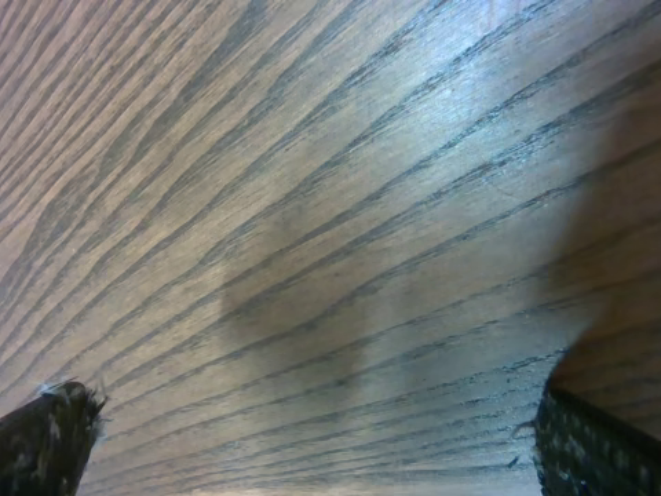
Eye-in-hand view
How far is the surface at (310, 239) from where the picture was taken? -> Seen from the camera, the surface at (310, 239) lies at a depth of 4.4 in.
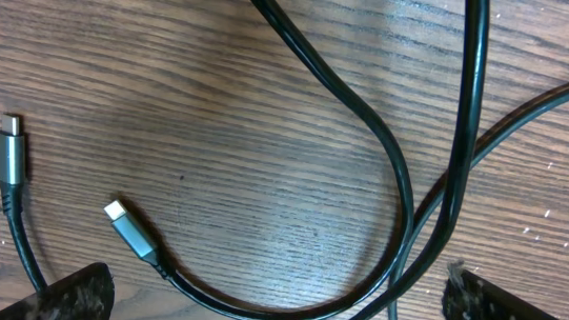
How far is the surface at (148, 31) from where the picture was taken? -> Seen from the camera, the surface at (148, 31) lies at a depth of 5.0 in.
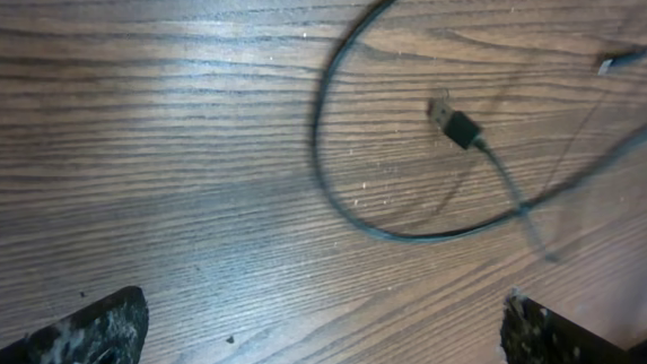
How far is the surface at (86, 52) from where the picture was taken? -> Seen from the camera, the surface at (86, 52) lies at a depth of 5.5 in.
